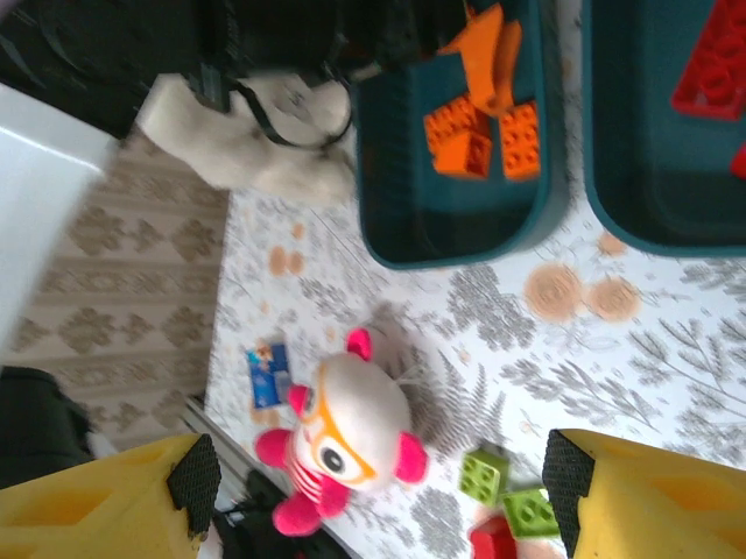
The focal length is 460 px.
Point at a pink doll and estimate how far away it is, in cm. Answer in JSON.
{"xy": [351, 443], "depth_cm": 36.5}
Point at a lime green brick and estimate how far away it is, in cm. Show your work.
Position in the image: (485, 471)
Opposite edges: (474, 497), (492, 454)
Size in the image = √((492 − 474)² + (497 − 454)²) = 47 px
True size ≈ 3.6 cm
Depth = focal length × true size ÷ size in the image = 460 × 3.6 ÷ 47 = 35.2 cm
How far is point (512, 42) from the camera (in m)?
0.34
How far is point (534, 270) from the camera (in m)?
0.34
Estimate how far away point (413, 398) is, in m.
0.42
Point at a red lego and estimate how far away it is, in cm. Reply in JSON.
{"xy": [493, 542], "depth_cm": 32.9}
